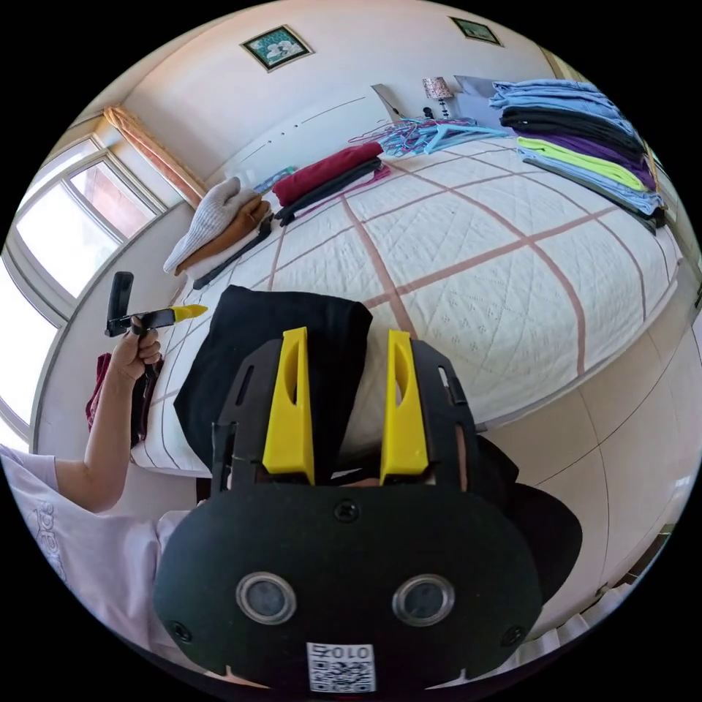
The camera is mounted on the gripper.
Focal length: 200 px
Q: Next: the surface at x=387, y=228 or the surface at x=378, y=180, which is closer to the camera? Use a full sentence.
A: Comparing how far the surface at x=387, y=228 and the surface at x=378, y=180 are from the camera, the nearer is the surface at x=387, y=228.
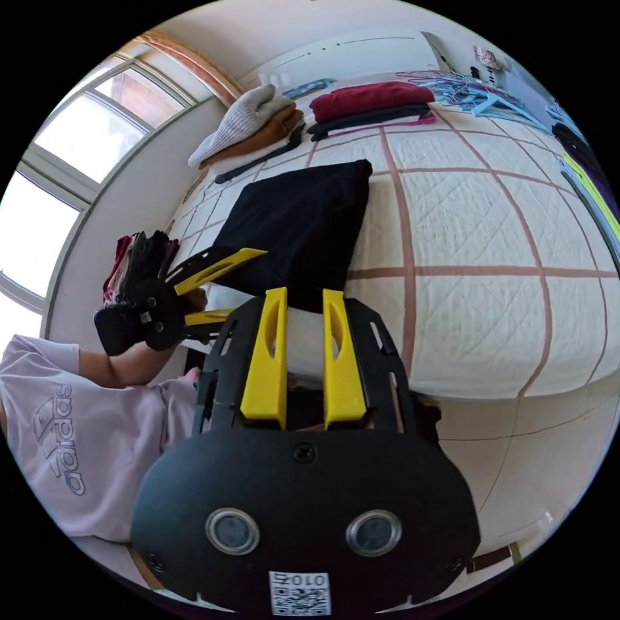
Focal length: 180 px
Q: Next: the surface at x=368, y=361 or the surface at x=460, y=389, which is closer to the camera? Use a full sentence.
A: Comparing how far the surface at x=368, y=361 and the surface at x=460, y=389 are from the camera, the nearer is the surface at x=368, y=361.
